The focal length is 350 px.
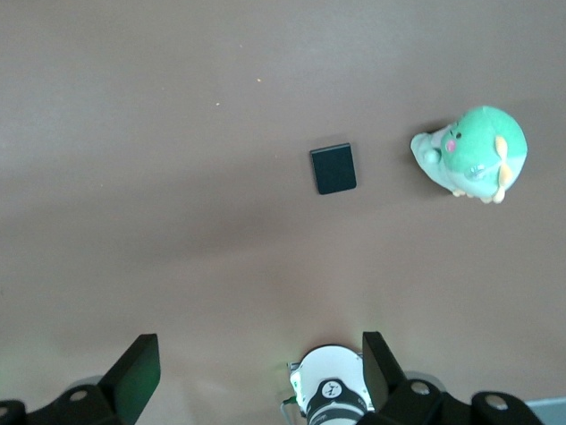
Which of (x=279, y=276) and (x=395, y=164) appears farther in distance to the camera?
(x=279, y=276)

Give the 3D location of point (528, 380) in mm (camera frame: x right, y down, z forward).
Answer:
(558, 382, 776)

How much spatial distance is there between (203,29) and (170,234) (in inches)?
14.93

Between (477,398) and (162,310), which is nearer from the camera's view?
(477,398)

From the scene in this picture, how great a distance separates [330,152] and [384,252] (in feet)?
0.759

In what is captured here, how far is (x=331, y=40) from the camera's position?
57.1cm

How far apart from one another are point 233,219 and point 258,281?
0.469 ft

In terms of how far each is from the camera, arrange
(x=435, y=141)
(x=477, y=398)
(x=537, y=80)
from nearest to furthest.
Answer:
(x=477, y=398) < (x=435, y=141) < (x=537, y=80)

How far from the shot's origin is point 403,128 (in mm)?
612

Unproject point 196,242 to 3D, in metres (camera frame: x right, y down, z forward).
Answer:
(-0.174, 0.061, 0.695)

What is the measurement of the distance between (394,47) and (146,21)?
415mm

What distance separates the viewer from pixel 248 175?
64.9cm

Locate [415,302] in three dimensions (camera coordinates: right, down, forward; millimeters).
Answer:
(278, 190, 724)

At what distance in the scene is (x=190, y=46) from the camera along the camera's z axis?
58.0 cm

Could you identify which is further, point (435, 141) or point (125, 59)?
point (125, 59)

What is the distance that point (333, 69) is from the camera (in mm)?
585

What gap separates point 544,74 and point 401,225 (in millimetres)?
345

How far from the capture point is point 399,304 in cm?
72.7

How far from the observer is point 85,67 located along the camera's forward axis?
1.955ft

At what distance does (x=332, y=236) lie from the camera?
0.682 meters

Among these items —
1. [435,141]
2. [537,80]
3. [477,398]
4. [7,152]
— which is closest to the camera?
[477,398]

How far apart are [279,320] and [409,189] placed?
383mm

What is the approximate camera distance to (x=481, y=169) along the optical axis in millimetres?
456
